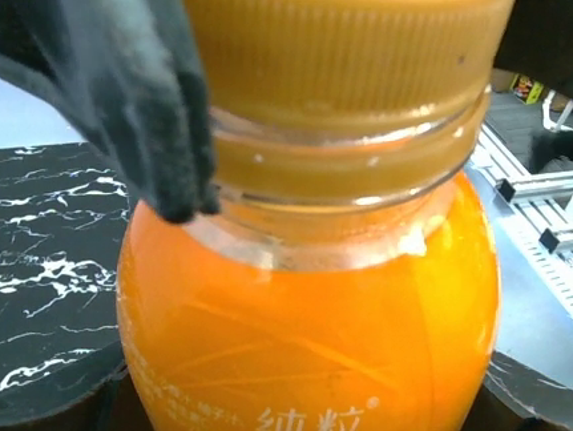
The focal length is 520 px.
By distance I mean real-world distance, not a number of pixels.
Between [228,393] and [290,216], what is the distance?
2.6cm

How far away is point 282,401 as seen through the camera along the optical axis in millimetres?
67

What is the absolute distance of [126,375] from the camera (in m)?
0.092

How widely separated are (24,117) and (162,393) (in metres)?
0.813

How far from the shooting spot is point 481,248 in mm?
77

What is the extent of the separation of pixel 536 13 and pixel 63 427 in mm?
78

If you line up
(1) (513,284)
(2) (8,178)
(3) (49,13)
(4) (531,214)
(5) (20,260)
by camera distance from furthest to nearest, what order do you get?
1. (4) (531,214)
2. (2) (8,178)
3. (1) (513,284)
4. (5) (20,260)
5. (3) (49,13)

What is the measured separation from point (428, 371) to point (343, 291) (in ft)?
0.061

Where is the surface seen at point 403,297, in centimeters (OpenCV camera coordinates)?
(1.5, 1.1, 6.6)

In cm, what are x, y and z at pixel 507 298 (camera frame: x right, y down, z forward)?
(28.3, 10.7, 64.3)

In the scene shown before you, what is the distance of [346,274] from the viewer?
6.4cm

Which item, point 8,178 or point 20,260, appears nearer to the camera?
point 20,260

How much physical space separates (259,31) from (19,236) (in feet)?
2.244

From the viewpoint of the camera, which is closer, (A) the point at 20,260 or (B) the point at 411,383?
(B) the point at 411,383

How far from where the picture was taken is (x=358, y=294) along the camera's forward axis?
64 mm

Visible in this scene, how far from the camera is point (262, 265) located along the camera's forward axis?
64 mm

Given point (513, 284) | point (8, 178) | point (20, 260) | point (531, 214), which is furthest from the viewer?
point (531, 214)

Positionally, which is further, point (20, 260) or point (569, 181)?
point (569, 181)

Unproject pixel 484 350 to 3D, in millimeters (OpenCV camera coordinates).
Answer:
(31, 21, 78)

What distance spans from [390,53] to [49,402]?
68 mm

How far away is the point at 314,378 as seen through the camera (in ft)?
0.215

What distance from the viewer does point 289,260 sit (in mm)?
63

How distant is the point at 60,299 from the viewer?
22.96 inches
